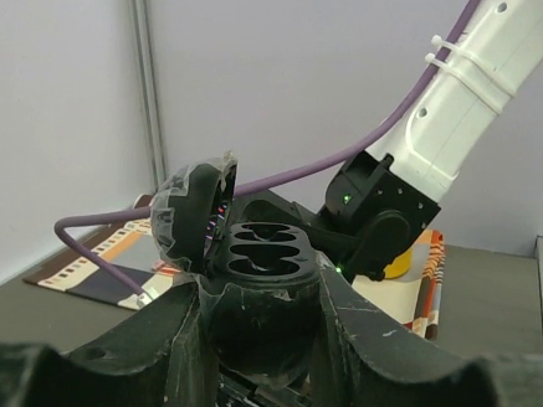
distance from the surface at (158, 34) to the surface at (121, 171):
28.1 cm.
which nearer the surface at (72, 72) or the surface at (158, 34):
The surface at (72, 72).
farther from viewpoint the surface at (121, 171) vs the surface at (201, 317):
The surface at (121, 171).
the surface at (332, 200)-the surface at (278, 41) closer to camera:
The surface at (332, 200).
camera depth of the surface at (456, 252):
75.6 cm.
